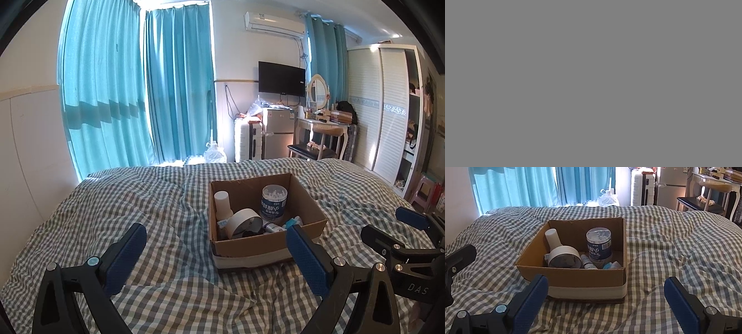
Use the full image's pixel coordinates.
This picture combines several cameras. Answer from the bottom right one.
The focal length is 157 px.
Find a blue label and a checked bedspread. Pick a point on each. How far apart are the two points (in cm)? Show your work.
Blue label: pixel (598, 247), depth ≈ 36.9 cm
Checked bedspread: pixel (683, 256), depth ≈ 41.3 cm
Difference in the image plane ≈ 24.3 cm
Depth difference = 41.3 - 36.9 = 4.4 cm
Straight-line distance = √(difference in the image plane² + depth difference²) = √(24.3² + 4.4²) = 24.7 cm
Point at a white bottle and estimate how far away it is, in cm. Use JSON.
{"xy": [553, 238], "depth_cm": 39.1}
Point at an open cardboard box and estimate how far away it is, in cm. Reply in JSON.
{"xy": [581, 276], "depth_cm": 26.5}
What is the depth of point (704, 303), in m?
0.234
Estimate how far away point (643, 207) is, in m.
0.652
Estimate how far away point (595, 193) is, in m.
2.415
